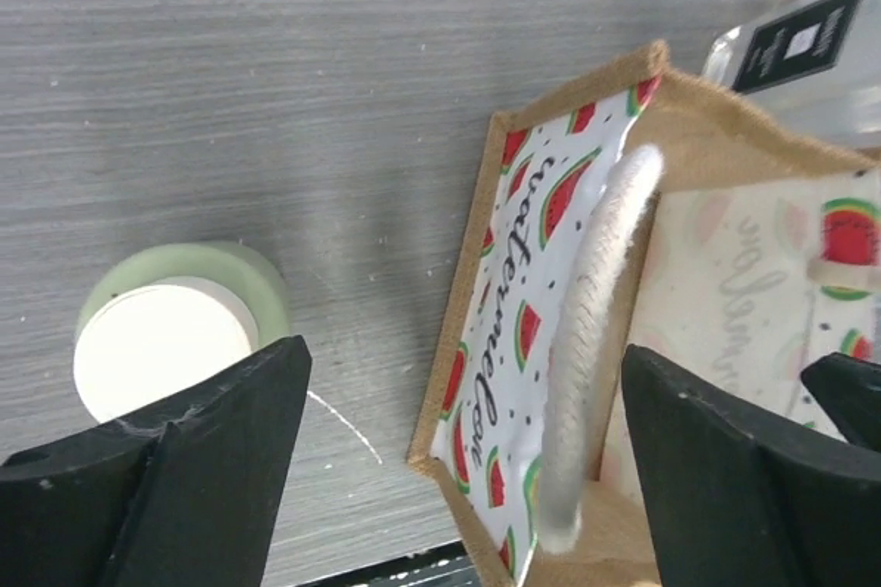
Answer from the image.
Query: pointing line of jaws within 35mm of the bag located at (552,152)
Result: no
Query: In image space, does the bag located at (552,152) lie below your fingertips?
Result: no
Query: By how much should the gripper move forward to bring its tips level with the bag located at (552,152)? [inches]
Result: roughly 5.6in
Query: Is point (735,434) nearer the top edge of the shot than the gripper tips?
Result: no
